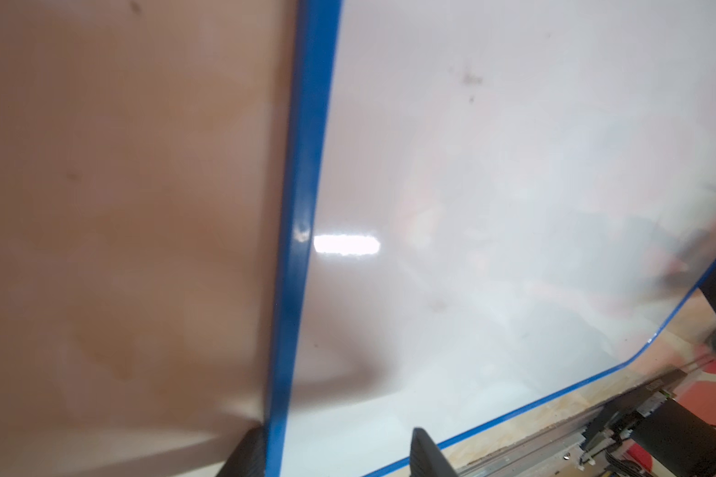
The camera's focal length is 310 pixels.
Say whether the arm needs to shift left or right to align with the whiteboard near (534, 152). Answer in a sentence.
To center on the whiteboard, the arm must translate right.
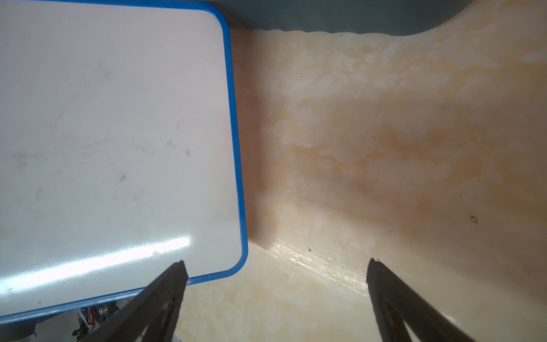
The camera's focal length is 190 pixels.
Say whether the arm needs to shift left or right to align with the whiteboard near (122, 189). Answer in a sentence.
To center on the whiteboard, the arm must translate left.
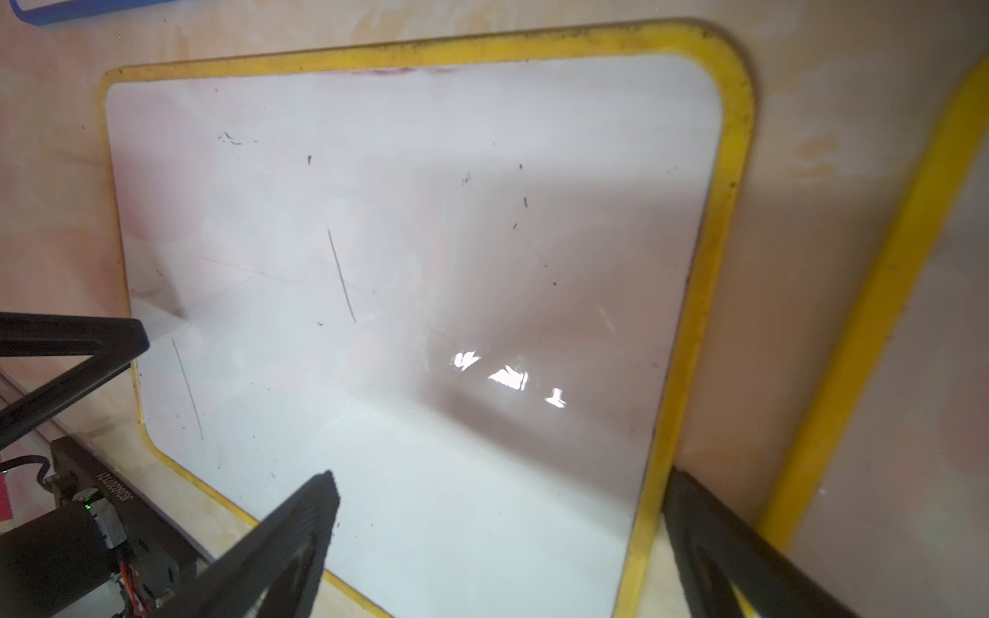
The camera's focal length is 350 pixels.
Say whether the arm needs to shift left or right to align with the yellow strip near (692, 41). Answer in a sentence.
To center on the yellow strip near (692, 41), the arm must translate right.
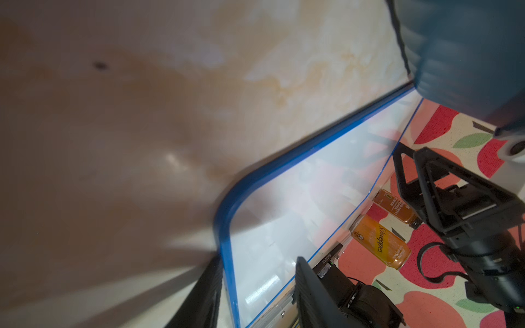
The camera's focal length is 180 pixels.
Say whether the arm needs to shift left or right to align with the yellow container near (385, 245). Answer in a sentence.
To center on the yellow container near (385, 245), the arm must translate right.
